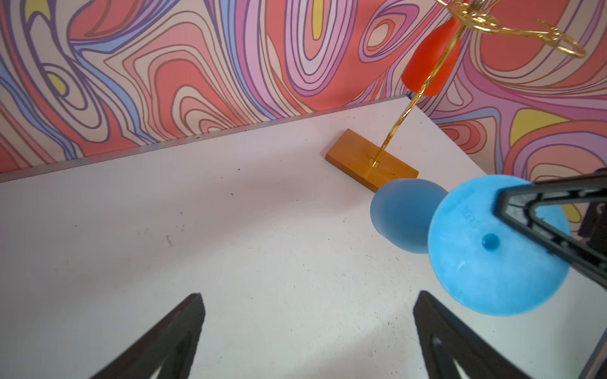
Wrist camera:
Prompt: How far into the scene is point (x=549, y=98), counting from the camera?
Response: ~50.9 cm

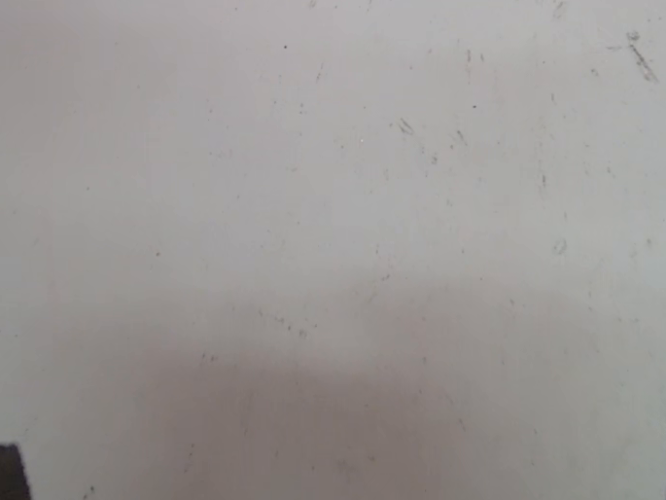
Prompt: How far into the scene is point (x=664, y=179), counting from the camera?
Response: ~19.7 cm

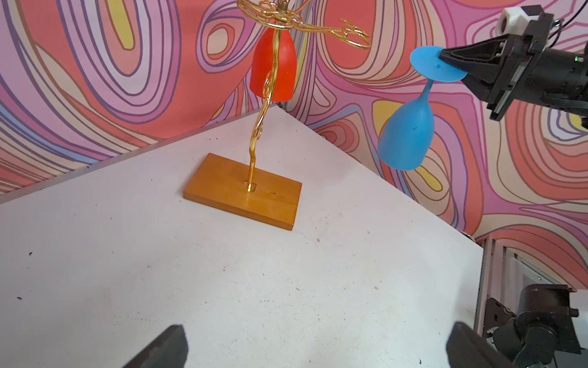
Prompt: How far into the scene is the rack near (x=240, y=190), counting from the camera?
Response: ~53.4 cm

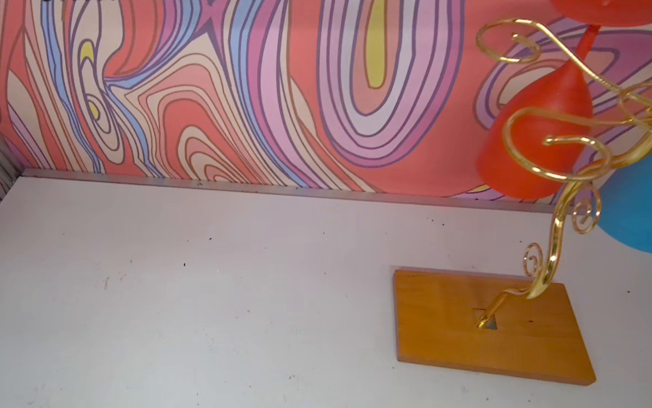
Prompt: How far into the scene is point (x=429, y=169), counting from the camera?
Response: ~66.9 cm

